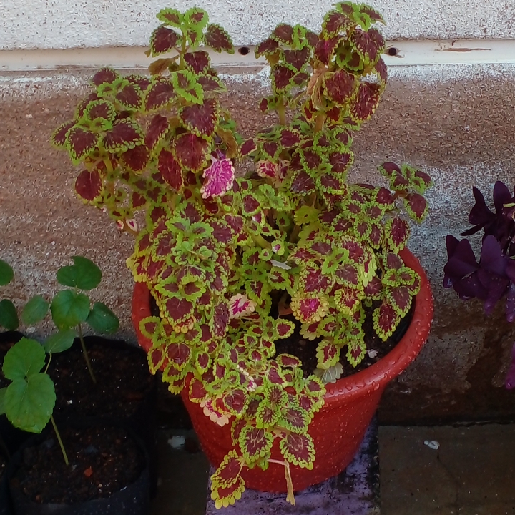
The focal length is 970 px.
<question>Which of the pot rim at [362, 377] and the plant stem at [86, 354] is the camera farther from?</question>
<answer>The plant stem</answer>
<question>The plant stem at [86, 354], length end to end?</question>
<answer>7.0 centimeters</answer>
<question>From this photo, how wide is the terracotta colored planter at [336, 408]?</question>
<answer>26.6 centimeters</answer>
